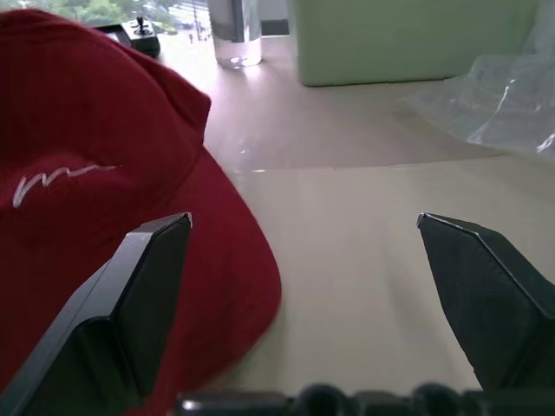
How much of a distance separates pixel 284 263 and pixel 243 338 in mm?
44

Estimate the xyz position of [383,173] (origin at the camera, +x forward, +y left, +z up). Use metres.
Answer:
(0.216, -0.068, 0.022)

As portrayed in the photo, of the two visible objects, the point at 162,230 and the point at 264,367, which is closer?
the point at 162,230

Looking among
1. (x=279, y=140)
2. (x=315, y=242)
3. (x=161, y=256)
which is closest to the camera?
(x=161, y=256)

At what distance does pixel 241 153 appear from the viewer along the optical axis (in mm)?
249

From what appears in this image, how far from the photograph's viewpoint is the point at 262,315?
0.136m

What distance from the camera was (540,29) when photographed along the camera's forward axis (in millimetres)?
279

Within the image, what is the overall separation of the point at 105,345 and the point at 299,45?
1.049ft

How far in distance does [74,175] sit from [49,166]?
0.047 ft

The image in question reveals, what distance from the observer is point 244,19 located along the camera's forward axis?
1.293 ft

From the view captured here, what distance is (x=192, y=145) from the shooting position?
21.2cm

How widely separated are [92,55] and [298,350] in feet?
0.596

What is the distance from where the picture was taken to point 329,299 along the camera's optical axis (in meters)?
0.144

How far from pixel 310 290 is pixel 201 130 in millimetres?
137

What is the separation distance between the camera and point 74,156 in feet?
0.561

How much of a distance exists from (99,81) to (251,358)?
0.160 metres

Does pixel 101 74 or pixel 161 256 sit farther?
pixel 101 74

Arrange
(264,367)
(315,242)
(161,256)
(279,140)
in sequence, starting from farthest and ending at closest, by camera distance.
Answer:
(279,140) → (315,242) → (264,367) → (161,256)

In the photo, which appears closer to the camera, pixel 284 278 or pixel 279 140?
pixel 284 278

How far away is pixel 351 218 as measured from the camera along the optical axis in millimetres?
185

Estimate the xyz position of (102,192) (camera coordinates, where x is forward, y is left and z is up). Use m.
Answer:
(0.160, 0.083, 0.008)

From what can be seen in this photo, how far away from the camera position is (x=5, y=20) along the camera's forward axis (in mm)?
162

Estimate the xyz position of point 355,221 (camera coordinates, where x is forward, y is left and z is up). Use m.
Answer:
(0.183, -0.042, -0.007)
